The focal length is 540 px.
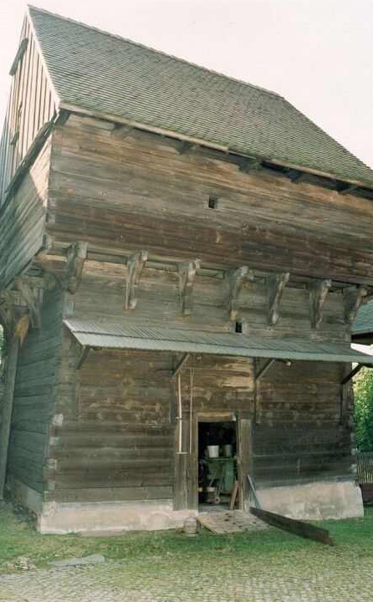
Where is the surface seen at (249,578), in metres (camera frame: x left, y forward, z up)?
(-0.98, 8.30, -4.31)

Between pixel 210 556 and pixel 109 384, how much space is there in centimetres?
413

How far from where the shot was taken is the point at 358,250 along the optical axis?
15.4 metres

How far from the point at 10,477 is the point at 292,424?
7.57m

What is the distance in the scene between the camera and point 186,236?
12616mm

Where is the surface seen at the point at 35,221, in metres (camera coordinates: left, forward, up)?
(3.40, 12.21, 1.80)

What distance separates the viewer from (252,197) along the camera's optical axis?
14.0m

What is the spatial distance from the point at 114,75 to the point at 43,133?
132 inches

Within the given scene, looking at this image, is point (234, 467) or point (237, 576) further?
point (234, 467)

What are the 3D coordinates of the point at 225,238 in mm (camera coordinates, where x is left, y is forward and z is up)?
(-939, 13186, 1503)

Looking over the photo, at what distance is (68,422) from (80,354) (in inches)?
57.7

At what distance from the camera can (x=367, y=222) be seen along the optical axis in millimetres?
15828

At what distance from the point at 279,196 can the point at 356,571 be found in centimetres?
911

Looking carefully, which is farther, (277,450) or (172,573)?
(277,450)

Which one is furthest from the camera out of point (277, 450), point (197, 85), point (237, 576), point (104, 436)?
point (197, 85)

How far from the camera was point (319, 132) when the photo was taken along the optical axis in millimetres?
18483

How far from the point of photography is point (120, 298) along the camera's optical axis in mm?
12329

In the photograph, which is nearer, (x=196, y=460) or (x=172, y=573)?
(x=172, y=573)

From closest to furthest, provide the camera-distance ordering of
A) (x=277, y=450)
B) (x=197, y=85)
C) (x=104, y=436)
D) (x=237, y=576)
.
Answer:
1. (x=237, y=576)
2. (x=104, y=436)
3. (x=277, y=450)
4. (x=197, y=85)

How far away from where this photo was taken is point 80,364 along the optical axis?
36.6ft

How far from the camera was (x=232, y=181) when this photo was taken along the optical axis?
1377 centimetres

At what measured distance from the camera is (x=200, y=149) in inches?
521

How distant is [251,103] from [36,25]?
23.0 ft
